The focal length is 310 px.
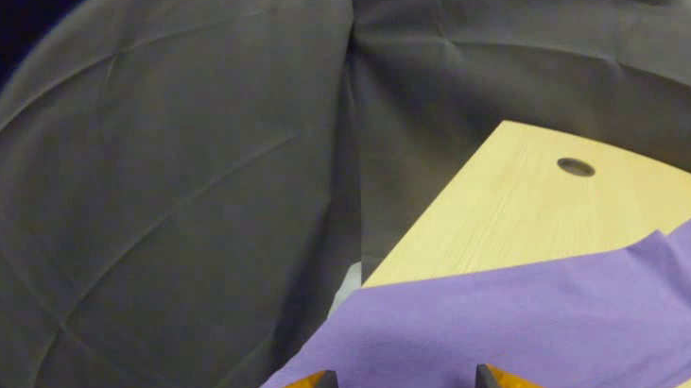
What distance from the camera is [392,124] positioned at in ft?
2.54

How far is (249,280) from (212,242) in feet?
0.46

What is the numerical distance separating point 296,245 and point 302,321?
0.25 meters

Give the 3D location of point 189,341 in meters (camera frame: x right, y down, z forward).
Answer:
(-0.333, 0.304, 0.481)

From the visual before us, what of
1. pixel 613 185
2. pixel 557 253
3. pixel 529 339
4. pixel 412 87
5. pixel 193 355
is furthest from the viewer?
pixel 412 87

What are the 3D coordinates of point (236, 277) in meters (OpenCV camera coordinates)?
(-0.232, 0.182, 0.580)

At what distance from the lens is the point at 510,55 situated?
0.50 meters

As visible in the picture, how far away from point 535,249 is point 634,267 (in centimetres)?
10.6

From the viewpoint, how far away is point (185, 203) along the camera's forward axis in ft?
1.57

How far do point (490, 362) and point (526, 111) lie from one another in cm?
57.7

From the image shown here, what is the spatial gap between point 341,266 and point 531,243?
0.71 m

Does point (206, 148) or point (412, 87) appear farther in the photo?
point (412, 87)

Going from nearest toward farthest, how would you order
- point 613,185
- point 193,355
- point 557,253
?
point 557,253, point 613,185, point 193,355

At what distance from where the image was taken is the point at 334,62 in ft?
2.22

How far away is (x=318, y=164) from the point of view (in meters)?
0.73

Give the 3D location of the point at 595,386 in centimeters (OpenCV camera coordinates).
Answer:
(14.9, 12.8, 9.8)

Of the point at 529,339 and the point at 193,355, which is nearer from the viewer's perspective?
the point at 529,339

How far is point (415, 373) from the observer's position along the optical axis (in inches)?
5.72

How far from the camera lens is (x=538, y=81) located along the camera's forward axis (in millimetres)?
482

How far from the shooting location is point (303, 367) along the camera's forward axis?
16.1 centimetres

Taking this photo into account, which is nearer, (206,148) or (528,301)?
(528,301)

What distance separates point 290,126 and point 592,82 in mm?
615

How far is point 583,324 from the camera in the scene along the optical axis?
14.3 cm
